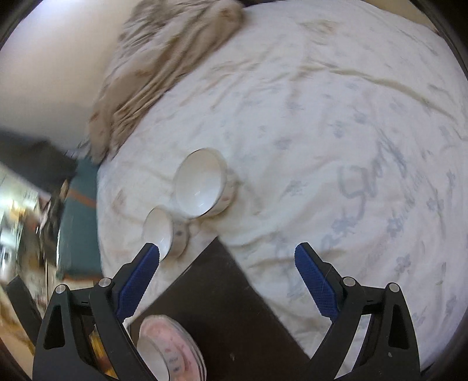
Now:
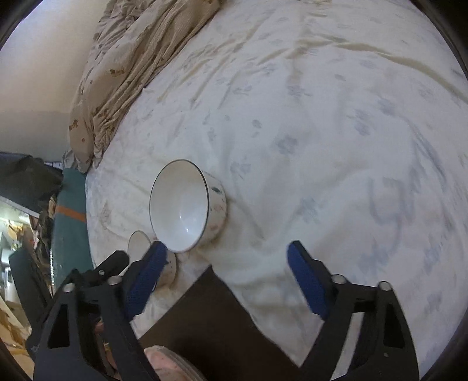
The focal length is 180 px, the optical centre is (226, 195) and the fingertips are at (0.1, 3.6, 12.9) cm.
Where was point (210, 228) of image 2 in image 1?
[223, 199]
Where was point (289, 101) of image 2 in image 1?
[287, 113]
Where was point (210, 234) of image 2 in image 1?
[222, 205]
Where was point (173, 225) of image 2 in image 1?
[193, 196]
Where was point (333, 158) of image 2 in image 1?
[314, 153]
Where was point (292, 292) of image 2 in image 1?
[283, 247]
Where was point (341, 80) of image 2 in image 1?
[328, 99]
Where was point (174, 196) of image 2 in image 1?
[197, 174]
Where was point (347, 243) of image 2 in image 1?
[322, 210]
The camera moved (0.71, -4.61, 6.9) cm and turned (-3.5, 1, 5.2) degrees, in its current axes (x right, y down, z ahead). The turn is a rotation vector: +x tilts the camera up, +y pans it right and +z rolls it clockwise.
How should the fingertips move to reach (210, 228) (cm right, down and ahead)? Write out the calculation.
In image 1: (223, 199)
Lens distortion: small
Without the rotation = (223, 199) rotated by (3.5, -1, -5.2) degrees = (220, 188)
Disparity in y = 188 - 228 = -40 px
Pixels from centre = 188 - 195 = -7 px
Depth = (focal length · move down - pixels from centre · move ahead) / disparity = (180 · (-4.61) - (-7) · 6.9) / (-40) = (-829.8 - (-48.3)) / (-40) = -781.5 / (-40) = 19.5 cm
Right of the camera = (x - centre x) · depth / focal length = (210 - 226) · 19.5 / 180 = -1.7 cm
Down from the camera = (y - centre y) · depth / focal length = (228 - 195) · 19.5 / 180 = 3.6 cm
From the fingertips = (right, down, depth) - fingertips = (-1.7, 3.6, 19.5) - (0.1, 3.6, 12.9) = (-1.8, 0.0, 6.6) cm
Between the fingers? no
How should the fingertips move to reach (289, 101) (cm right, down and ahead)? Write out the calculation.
In image 1: (287, 113)
Lens distortion: large, but it has little effect on this depth
Without the rotation = (287, 113) rotated by (3.5, -1, -5.2) degrees = (277, 95)
Disparity in x = 277 - 289 = -12 px
Pixels from centre = 277 - 226 = 51 px
Depth = (focal length · move right - pixels from centre · move ahead) / disparity = (180 · 0.71 - 51 · 6.9) / (-12) = (127.8 - 351.9) / (-12) = -224.1 / (-12) = 18.7 cm
Right of the camera ≈ 7.5 cm
Down from the camera ≈ -11.2 cm
From the fingertips = (right, down, depth) - fingertips = (7.5, -11.2, 18.7) - (0.1, 3.6, 12.9) = (7.4, -14.8, 5.8) cm
Between the fingers? no
